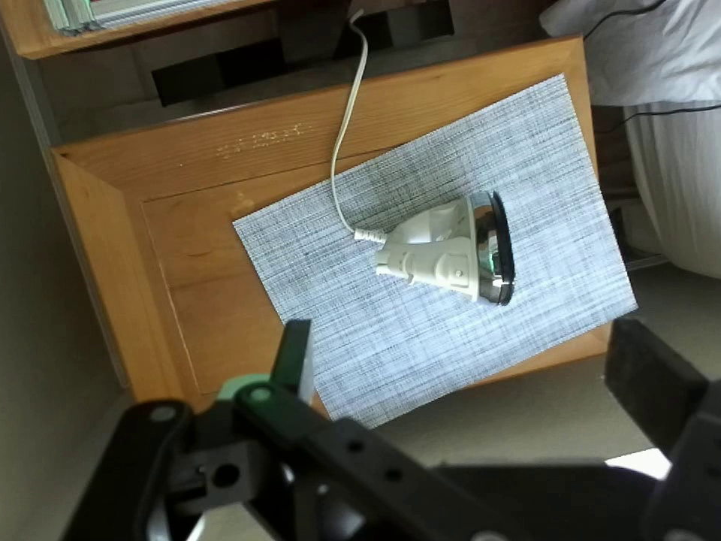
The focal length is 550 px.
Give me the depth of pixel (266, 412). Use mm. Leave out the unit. 109
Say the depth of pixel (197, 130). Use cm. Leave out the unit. 65.5
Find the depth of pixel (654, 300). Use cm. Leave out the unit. 102.9
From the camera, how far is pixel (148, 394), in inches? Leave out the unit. 27.9
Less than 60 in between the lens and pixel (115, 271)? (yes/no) Yes.
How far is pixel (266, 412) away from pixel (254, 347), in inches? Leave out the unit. 24.5
